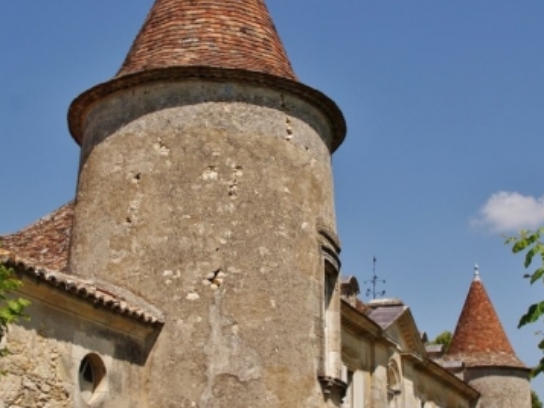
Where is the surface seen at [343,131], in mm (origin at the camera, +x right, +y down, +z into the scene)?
(1280, -1293, 16603)

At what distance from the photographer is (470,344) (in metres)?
34.1

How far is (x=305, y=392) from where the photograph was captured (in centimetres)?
1386

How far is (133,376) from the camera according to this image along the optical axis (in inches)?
540

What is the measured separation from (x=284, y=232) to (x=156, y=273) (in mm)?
2094

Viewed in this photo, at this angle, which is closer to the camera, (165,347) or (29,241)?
(165,347)

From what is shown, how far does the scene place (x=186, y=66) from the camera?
14.8 m

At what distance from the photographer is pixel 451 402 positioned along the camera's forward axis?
31728 millimetres

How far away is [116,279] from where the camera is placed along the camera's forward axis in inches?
567

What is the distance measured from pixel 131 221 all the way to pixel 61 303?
248 centimetres

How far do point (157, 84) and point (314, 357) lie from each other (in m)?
5.05

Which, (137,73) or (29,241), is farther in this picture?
(29,241)

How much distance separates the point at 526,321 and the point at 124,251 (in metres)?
9.34

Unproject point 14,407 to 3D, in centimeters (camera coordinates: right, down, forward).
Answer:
(-319, 252, 1136)

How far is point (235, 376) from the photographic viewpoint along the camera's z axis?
1350 centimetres

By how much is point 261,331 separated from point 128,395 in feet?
7.13

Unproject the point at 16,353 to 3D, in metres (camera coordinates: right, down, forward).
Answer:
(-3.22, 1.89, 11.56)

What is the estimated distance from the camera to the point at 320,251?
49.6 feet

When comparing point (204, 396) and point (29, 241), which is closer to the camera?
point (204, 396)

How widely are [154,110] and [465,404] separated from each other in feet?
73.3

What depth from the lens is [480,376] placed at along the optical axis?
110 ft
